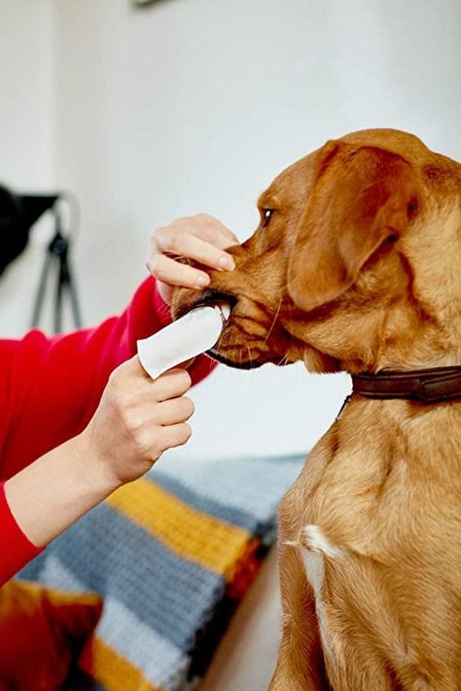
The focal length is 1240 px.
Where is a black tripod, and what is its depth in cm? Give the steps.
Position in the image: (61, 278)
Opposite edges: (55, 204), (56, 332)
Size in the image = √((56 - 55)² + (332 - 204)²) = 128 px
Actual size ≈ 40.0 cm
Distance = focal length · actual size / size in the image = 1240 · 40.0 / 128 = 387.5 cm
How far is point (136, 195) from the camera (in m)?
3.576
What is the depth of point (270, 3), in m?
2.963
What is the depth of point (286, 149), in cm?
289.1
